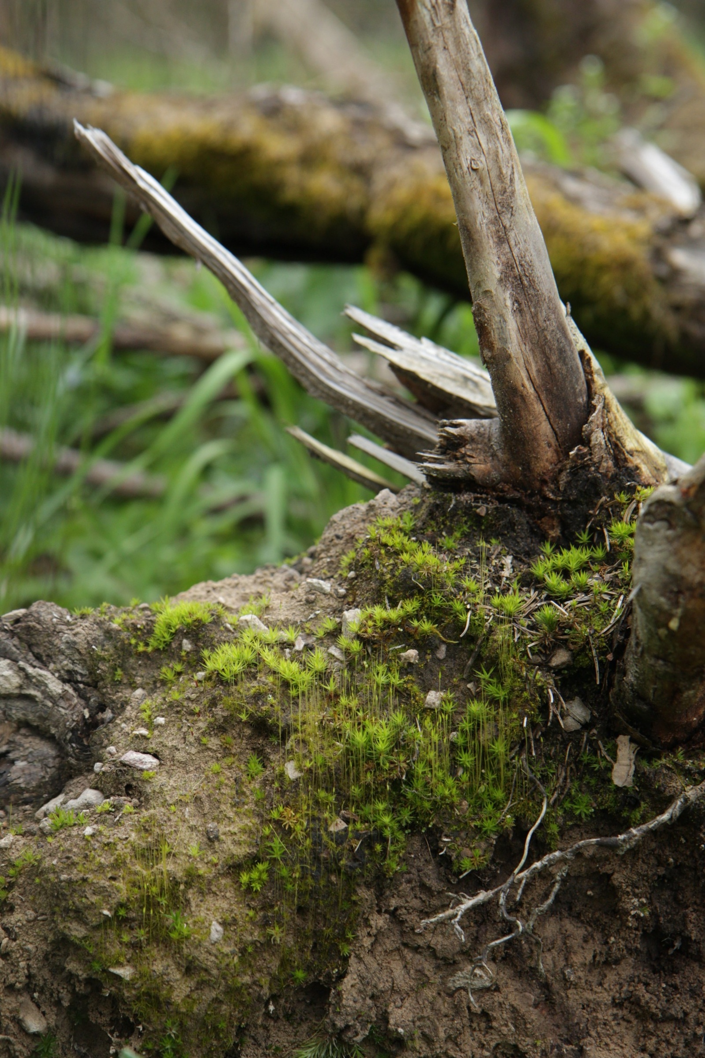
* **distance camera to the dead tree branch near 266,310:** 0.46 m.
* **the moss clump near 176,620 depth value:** 0.39 m.
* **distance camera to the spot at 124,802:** 0.35 m.
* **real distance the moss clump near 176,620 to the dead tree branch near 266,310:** 0.18 m.
